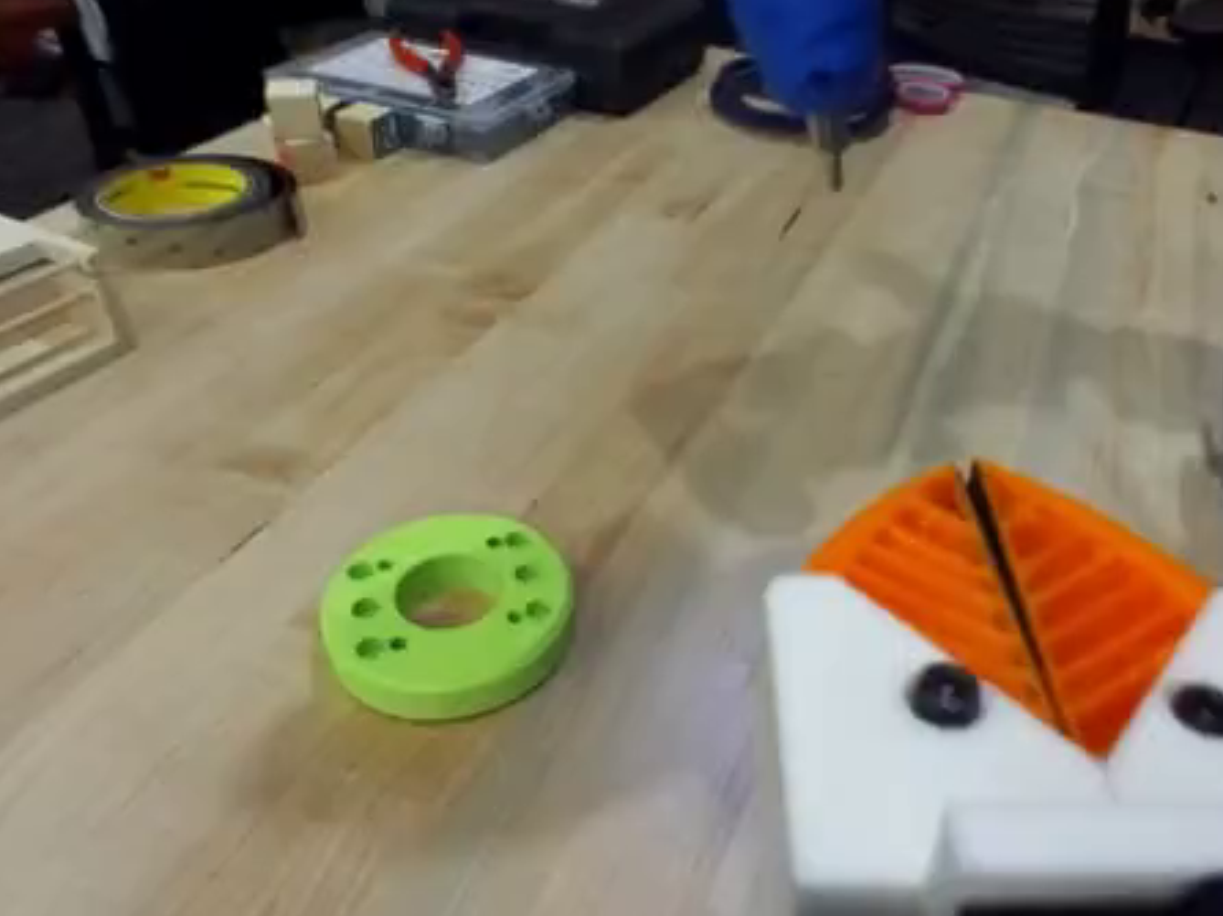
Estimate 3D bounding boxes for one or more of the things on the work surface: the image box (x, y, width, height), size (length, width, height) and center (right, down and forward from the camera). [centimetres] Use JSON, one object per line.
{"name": "green plastic ring", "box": [321, 516, 252, 205], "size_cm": [8.3, 8.2, 2.0], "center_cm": [-5.7, 5.9, 37.1]}

